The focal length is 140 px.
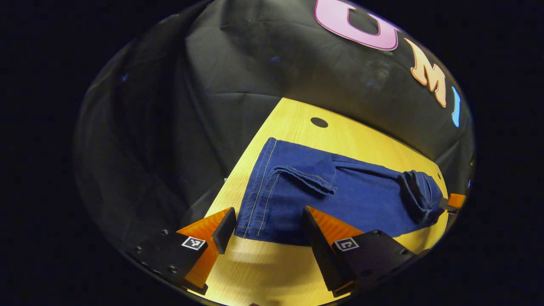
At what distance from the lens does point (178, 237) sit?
0.065m

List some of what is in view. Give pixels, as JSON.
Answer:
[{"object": "yellow wooden table", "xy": [297, 117]}]

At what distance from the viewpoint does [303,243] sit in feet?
0.432

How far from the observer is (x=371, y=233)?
64 millimetres

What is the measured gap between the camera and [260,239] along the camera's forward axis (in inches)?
5.28
